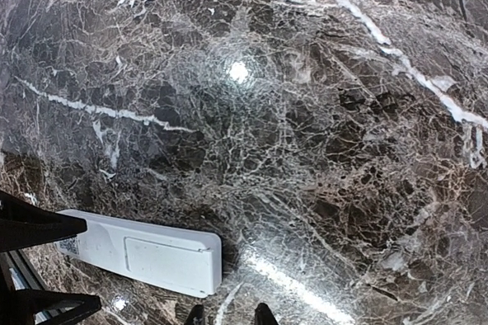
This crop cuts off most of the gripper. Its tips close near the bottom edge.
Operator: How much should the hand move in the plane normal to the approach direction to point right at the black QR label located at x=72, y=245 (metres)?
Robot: 0.123 metres left, then 0.048 metres down
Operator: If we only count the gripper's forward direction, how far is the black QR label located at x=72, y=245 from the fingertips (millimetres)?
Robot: approximately 88 millimetres
